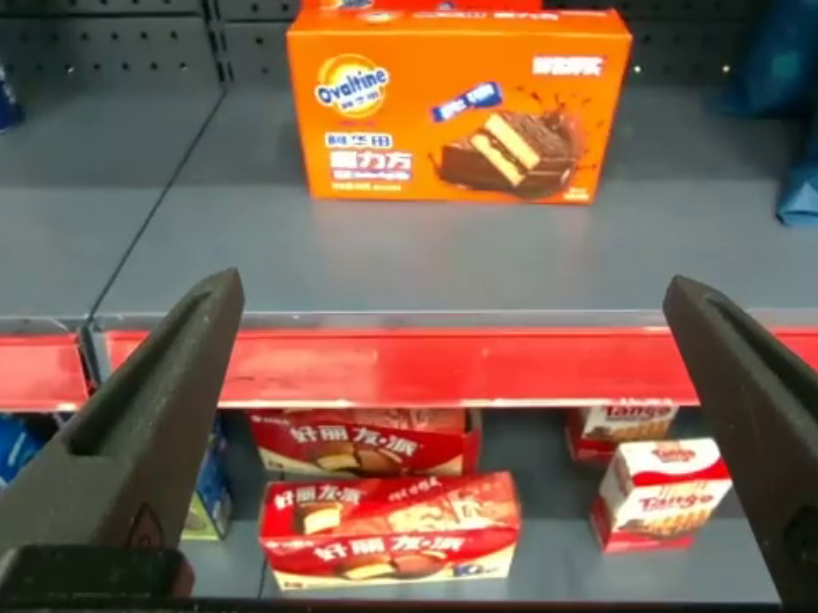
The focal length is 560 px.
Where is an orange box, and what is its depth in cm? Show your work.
Location: (457, 101)
Edge pixels: (297, 107), (616, 107)
Apparent size = 616 - 297 = 319 px
Real size ~ 18.7 cm
Depth = focal length * real size / apparent size = 560 * 18.7 / 319 = 32.8 cm
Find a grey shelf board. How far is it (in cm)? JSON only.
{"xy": [346, 263], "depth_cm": 31.0}
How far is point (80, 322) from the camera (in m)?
0.275
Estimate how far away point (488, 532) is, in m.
0.493
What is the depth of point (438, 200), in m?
0.357
